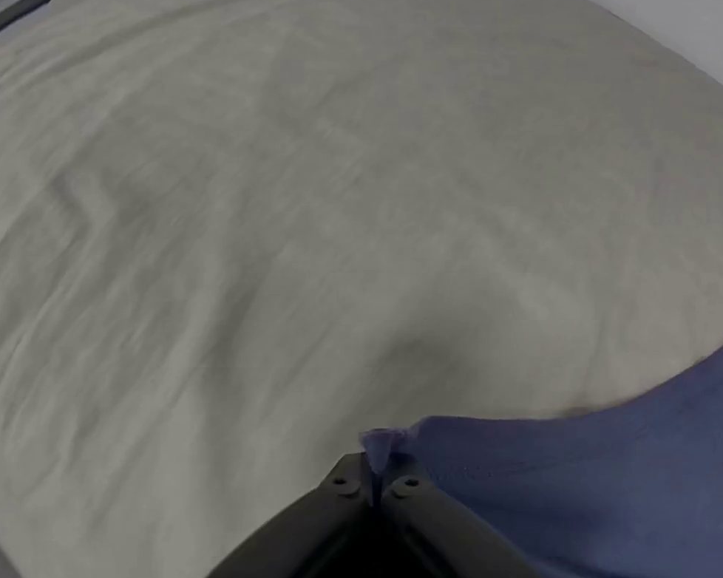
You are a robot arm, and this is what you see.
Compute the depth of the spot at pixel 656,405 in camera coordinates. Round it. 18 centimeters
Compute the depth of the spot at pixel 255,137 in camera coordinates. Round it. 25 centimeters
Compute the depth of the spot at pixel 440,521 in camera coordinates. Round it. 8 centimeters
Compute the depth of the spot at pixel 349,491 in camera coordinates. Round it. 9 centimeters
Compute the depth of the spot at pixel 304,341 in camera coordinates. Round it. 19 centimeters
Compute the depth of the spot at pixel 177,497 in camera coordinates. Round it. 14 centimeters
